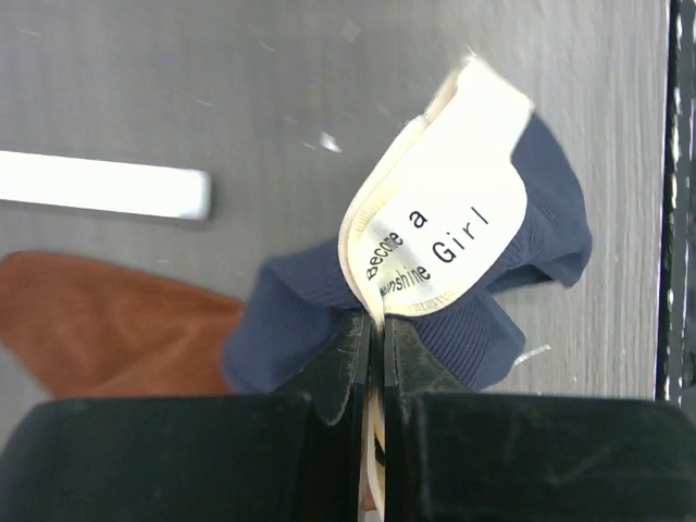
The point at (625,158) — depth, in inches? The camera is 10.1 inches from the point at (625,158).
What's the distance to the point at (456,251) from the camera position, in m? Around 0.122 meters.
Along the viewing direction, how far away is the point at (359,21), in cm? I'd say 27.2 centimeters.
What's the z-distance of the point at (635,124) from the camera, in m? About 0.253 meters.
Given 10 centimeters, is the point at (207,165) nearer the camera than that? no
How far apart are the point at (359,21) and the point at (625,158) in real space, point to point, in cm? Straight line: 17.2 centimeters.
